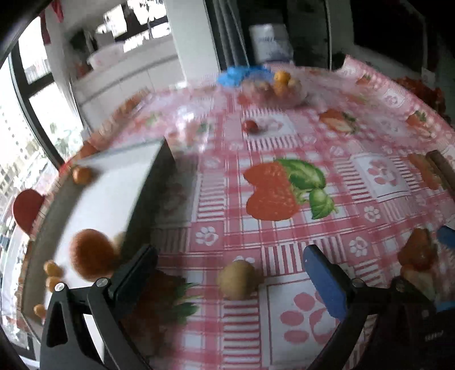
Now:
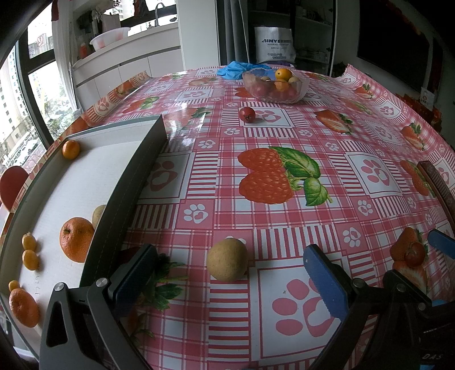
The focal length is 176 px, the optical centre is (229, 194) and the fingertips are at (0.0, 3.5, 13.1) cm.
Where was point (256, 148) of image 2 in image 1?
[260, 163]
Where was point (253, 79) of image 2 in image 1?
[252, 88]
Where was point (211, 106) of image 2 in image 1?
[213, 119]
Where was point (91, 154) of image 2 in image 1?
[102, 179]
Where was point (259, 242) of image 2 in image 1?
[267, 260]
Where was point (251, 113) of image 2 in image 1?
[253, 125]
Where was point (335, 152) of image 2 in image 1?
[341, 156]
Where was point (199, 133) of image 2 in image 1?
[204, 151]
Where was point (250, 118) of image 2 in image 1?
[253, 129]
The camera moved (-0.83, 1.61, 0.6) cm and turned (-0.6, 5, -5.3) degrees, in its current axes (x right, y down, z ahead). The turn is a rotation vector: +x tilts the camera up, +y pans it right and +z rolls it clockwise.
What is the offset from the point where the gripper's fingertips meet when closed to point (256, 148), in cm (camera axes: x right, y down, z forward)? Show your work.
Match in image 1: (260, 163)
Lens distortion: small
Corrected for the turn = (260, 163) rotated by (0.6, -5, 5.3) degrees = (247, 164)
Shift in y = 164 - 148 = 16 px
Pixels from centre = 164 - 194 = -30 px
Depth = (focal length * move down - pixels from centre * move ahead) / shift = (176 * 1.61 - (-30) * 0.6) / 16 = (283.36 - (-18)) / 16 = 301.36 / 16 = 18.8 cm
Right of the camera ~ 2.9 cm
Down from the camera ~ -5.1 cm
Offset = (right, down, depth) - fingertips = (2.9, -5.1, 18.8) - (0.0, 3.5, 13.1) = (2.9, -8.6, 5.7) cm
Would the fingertips close on that exact spot? no
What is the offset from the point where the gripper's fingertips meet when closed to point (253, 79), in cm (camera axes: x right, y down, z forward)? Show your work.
Match in image 1: (252, 88)
Lens distortion: too large to triangulate
Depth by eye ~ 24.2 cm
Right of the camera ~ 4.0 cm
Down from the camera ~ -18.8 cm
Offset = (right, down, depth) - fingertips = (4.0, -18.8, 24.2) - (0.0, 3.5, 13.1) = (4.0, -22.3, 11.1) cm
Would the fingertips close on that exact spot? no
